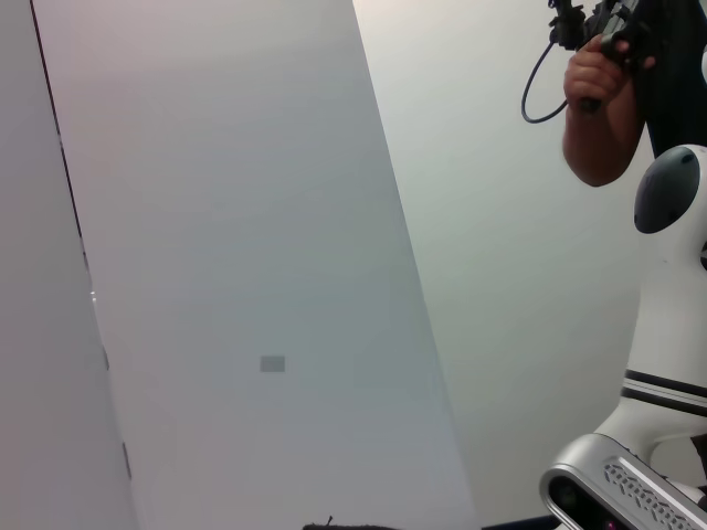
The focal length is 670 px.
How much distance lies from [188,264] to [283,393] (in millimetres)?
199

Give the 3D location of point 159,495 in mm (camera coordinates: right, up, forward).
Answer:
(-223, -273, 813)

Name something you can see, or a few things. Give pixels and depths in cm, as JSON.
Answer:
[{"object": "pale wall panel", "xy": [244, 277], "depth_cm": 83.5}]

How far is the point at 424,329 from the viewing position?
0.832 meters

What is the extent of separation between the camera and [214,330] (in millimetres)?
830

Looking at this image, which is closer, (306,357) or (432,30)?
(306,357)

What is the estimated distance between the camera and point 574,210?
68.22 inches

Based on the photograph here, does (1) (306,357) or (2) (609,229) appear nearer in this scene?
(1) (306,357)

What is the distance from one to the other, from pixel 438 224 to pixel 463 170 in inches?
6.11

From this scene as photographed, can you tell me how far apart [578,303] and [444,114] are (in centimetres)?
59.6

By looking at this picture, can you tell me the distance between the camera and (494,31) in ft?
5.772

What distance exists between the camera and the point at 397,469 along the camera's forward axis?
0.819 metres

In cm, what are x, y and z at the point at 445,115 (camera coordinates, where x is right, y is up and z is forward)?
(26.0, 40.1, 176.6)

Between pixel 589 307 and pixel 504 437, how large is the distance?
0.396 m

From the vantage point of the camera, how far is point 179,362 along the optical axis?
827mm

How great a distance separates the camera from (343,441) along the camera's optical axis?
820 millimetres

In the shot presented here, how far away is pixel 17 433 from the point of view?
2.177ft
